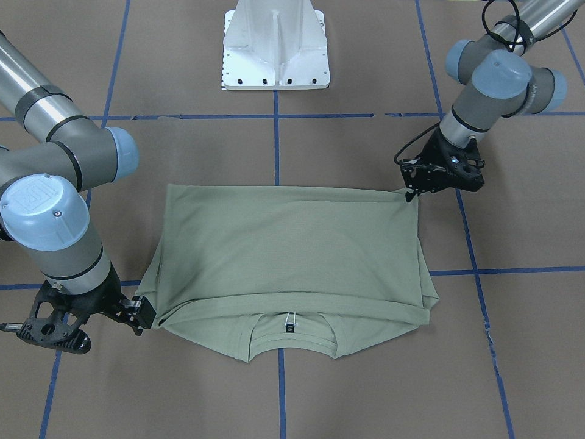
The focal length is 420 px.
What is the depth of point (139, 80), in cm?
102.2
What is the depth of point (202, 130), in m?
0.972
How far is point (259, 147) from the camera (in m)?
0.962
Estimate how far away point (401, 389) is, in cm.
75.7
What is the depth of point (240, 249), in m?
0.837
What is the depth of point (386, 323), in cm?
79.9
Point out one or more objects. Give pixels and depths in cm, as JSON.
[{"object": "white pedestal base", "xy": [268, 44], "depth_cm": 97.6}]
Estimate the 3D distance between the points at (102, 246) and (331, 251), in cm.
44.7
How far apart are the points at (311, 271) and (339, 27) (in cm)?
69.4
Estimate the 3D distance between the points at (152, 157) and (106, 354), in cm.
42.3
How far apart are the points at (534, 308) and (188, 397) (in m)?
0.680
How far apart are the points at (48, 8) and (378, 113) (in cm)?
92.0
